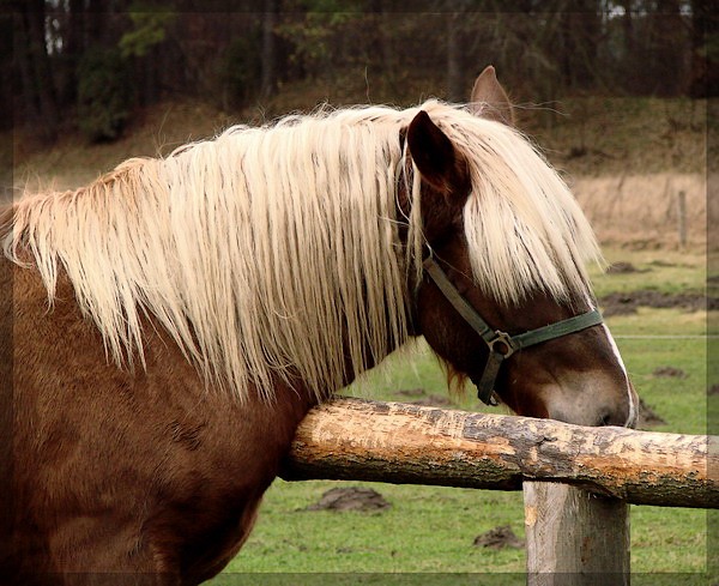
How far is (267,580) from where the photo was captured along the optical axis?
35.5ft

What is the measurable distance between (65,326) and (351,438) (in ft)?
3.25

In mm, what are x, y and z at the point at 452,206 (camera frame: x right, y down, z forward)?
(271, -252, 5766)

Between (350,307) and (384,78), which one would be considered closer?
(350,307)

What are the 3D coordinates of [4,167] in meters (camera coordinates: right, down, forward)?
(-9.29, -3.29, 51.69)

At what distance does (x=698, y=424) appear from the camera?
17078 mm

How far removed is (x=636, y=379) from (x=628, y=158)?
32.8 metres

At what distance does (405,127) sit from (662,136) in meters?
48.8

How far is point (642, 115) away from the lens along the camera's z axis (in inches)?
2223

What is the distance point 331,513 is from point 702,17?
138 ft

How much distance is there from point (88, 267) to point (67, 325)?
0.73 ft

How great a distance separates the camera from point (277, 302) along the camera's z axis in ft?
19.0

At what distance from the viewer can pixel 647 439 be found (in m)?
5.27

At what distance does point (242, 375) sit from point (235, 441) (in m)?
0.22

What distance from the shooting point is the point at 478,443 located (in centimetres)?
568

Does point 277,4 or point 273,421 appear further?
point 277,4

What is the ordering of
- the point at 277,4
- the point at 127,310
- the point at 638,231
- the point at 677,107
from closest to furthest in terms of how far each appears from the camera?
the point at 127,310, the point at 638,231, the point at 677,107, the point at 277,4

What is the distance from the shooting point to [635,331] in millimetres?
28000

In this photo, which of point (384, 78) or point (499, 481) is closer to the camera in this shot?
point (499, 481)

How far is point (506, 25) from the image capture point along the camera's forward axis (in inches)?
2178

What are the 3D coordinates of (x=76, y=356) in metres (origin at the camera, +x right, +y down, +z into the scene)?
(-0.77, 0.17, 5.37)

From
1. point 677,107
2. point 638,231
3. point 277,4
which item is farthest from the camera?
point 277,4

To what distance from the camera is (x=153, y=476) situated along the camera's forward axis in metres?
5.25
